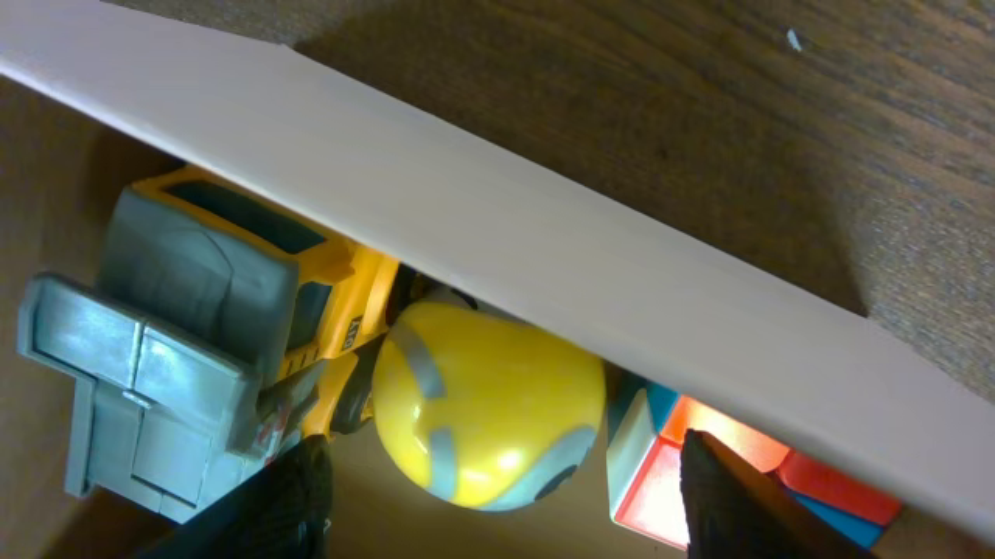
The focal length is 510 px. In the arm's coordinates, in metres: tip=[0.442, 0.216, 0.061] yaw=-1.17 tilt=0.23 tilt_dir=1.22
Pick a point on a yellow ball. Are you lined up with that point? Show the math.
Yellow ball: pixel (488, 390)
Going straight down, the gripper lands at: (498, 439)
Gap right in the image ≈ -0.003 m
Gap up in the image ≈ 0.009 m
Image right, in the arm's axes = (cos(yaw), sin(yaw)) = (cos(-1.17), sin(-1.17)) = (0.390, -0.921)
Image up, in the arm's axes = (-sin(yaw), cos(yaw)) = (0.921, 0.390)
Move = gap right × image right + gap up × image up = -0.003 × (0.390, -0.921) + 0.009 × (0.921, 0.390) = (0.007, 0.006) m
New position = tip + move = (0.442, 0.216) + (0.007, 0.006) = (0.449, 0.222) m
Distance to move = √(0.007² + 0.006²) = 0.009 m
Lined up (within 0.02 m)? 0.009 < 0.02, so yes
